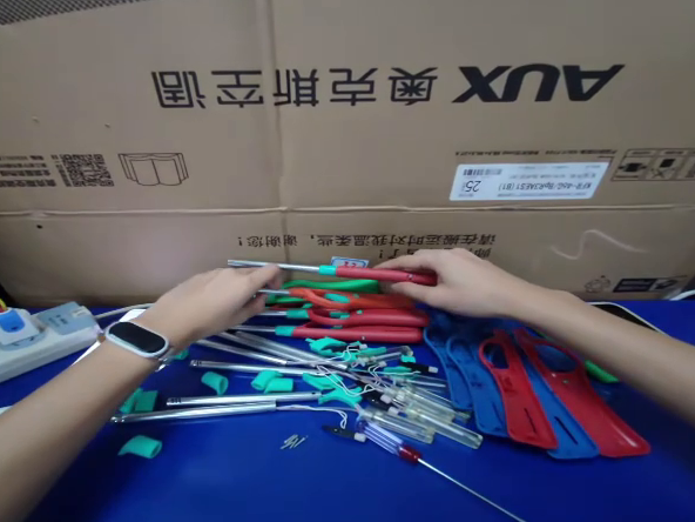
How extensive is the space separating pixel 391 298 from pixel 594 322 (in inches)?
8.27

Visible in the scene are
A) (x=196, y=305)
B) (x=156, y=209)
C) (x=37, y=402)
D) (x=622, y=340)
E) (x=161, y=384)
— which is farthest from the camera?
(x=156, y=209)

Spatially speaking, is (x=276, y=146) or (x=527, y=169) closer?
(x=276, y=146)

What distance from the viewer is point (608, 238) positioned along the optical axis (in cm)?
45.2

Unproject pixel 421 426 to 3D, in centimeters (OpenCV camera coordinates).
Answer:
(5.8, 17.6, 30.9)

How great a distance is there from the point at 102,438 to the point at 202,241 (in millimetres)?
249

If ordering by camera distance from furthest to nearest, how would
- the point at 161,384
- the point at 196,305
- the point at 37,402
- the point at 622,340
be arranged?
1. the point at 161,384
2. the point at 196,305
3. the point at 622,340
4. the point at 37,402

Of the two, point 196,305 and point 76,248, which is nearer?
point 196,305

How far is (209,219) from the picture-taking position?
15.36 inches

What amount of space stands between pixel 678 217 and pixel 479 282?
0.287 m

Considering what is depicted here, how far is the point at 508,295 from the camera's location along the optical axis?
1.017 feet

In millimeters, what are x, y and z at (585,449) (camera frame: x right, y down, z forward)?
(173, 182, 294)

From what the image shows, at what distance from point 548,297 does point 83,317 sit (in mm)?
452

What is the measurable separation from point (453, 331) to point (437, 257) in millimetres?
128

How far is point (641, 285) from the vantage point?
51.6 cm

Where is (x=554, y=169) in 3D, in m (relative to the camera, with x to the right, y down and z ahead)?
(0.198, -0.117, 0.384)

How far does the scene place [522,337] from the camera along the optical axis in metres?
0.395

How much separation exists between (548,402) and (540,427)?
4.1 cm

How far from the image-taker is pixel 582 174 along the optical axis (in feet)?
1.276

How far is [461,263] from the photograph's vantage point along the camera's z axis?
33.8 cm

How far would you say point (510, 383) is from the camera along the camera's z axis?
33.5cm

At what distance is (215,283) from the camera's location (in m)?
0.325

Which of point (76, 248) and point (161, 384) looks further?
point (76, 248)
